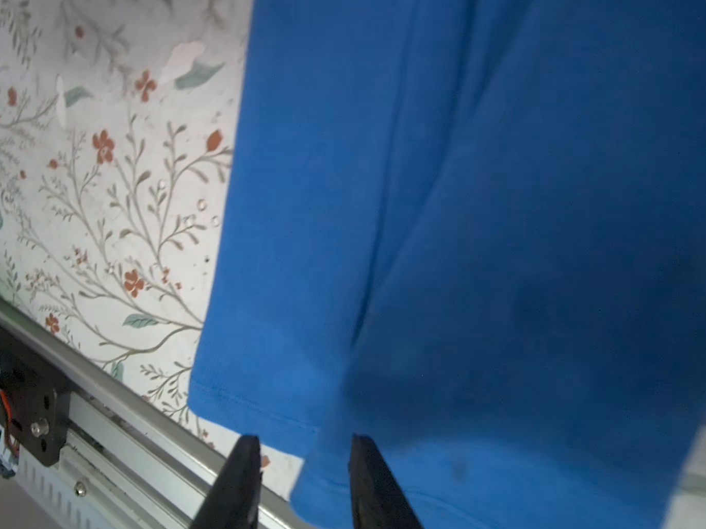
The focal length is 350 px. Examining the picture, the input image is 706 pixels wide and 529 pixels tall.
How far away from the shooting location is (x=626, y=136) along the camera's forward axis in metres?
0.111

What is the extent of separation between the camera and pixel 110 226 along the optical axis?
191mm

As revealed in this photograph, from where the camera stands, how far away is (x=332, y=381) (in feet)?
0.485

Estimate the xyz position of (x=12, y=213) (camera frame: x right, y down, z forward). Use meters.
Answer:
(-0.250, -0.035, 0.220)

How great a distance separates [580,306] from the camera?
0.394ft

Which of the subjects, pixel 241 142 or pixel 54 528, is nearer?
pixel 241 142

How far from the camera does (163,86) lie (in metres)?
0.167

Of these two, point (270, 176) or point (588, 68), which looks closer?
point (588, 68)

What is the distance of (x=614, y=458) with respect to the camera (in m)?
0.122

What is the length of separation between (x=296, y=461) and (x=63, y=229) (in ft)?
0.662

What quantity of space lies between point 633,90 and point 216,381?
189 mm

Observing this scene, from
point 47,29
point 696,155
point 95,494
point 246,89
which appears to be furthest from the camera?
point 95,494

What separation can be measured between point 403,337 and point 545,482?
0.064 m

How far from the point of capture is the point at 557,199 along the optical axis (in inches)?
4.60

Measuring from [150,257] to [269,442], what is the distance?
0.115m

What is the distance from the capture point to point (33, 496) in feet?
0.815

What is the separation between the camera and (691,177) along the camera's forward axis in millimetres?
109

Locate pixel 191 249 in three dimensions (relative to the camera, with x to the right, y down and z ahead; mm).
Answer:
(-87, -8, 175)

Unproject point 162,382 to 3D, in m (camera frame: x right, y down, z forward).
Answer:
(-0.114, 0.066, 0.193)

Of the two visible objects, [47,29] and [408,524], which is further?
[47,29]

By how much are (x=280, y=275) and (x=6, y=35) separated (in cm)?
25.4

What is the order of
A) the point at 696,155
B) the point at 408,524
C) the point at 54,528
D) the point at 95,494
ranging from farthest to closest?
the point at 54,528 > the point at 95,494 > the point at 696,155 > the point at 408,524

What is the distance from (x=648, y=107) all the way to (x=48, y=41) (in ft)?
0.976
